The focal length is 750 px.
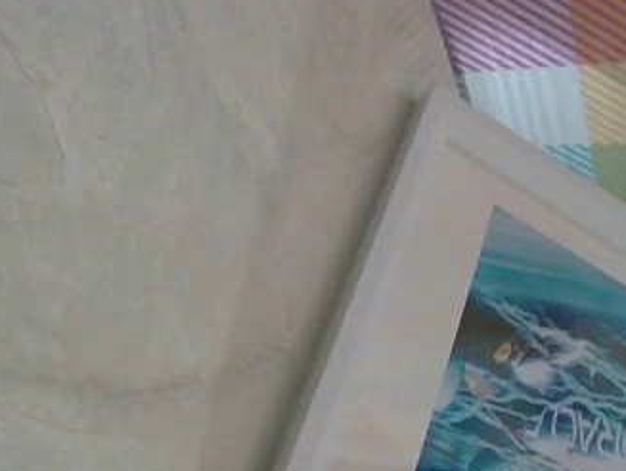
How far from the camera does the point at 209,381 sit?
31.2 centimetres

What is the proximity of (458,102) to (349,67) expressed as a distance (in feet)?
0.32

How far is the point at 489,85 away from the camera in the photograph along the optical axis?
59.2 cm

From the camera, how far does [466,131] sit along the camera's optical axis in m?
0.47

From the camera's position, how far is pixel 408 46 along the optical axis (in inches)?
18.78

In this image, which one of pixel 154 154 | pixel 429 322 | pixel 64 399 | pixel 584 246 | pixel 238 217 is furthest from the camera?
pixel 584 246

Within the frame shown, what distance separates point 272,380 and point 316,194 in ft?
0.32

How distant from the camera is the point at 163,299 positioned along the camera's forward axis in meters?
0.28

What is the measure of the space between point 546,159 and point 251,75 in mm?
240

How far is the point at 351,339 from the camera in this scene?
1.258ft

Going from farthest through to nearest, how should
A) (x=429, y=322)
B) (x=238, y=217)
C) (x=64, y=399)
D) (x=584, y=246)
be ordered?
(x=584, y=246) → (x=429, y=322) → (x=238, y=217) → (x=64, y=399)

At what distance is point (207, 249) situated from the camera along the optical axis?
0.31 m

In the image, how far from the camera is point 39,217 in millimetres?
229

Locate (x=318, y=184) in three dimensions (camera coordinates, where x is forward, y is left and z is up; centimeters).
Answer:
(38.5, -0.3, 2.6)

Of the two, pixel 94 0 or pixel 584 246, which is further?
pixel 584 246

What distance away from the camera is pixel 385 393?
0.39 m

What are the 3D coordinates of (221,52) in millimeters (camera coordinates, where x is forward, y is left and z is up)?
(306, 37, 74)

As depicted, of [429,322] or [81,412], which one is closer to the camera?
[81,412]

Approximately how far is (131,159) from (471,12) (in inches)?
13.76

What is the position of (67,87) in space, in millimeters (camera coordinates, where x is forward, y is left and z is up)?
(236, 77, 47)

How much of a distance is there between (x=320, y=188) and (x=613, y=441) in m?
0.23

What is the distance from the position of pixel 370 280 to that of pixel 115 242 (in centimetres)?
17.3

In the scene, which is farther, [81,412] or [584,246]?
[584,246]
